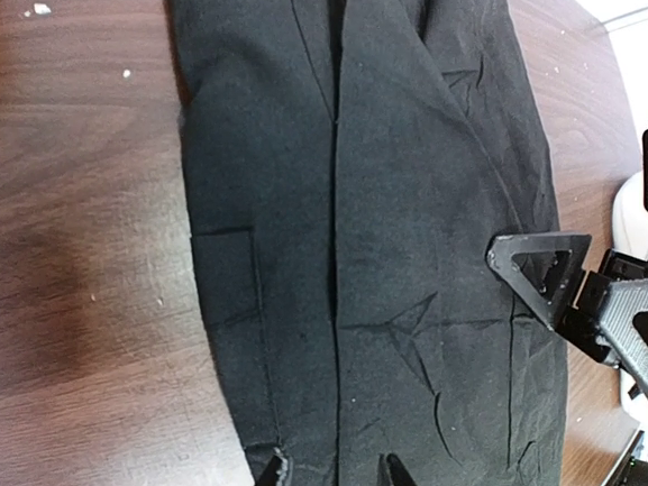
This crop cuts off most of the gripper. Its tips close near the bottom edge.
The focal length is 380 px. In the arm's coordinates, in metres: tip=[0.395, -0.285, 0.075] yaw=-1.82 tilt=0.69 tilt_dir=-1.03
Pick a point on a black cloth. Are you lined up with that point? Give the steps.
Black cloth: at (363, 137)
Where the gripper would land if it went straight down: (265, 415)
Error right in the picture ≈ 0.039 m
Error up in the picture ≈ 0.115 m
Picture right, in the arm's axes = (cos(yaw), sin(yaw)) = (cos(-1.82), sin(-1.82)) = (-0.247, -0.969)
Picture up, in the arm's axes = (-sin(yaw), cos(yaw)) = (0.969, -0.247)
Move = error right · picture right + error up · picture up = 0.039 · (-0.247, -0.969) + 0.115 · (0.969, -0.247) = (0.102, -0.066) m
New position = tip + move = (0.395, -0.285) + (0.102, -0.066) = (0.497, -0.351) m
Distance to move = √(0.102² + (-0.066)²) = 0.121 m
Lined up (within 0.02 m)? 0.121 ≥ 0.02, so no
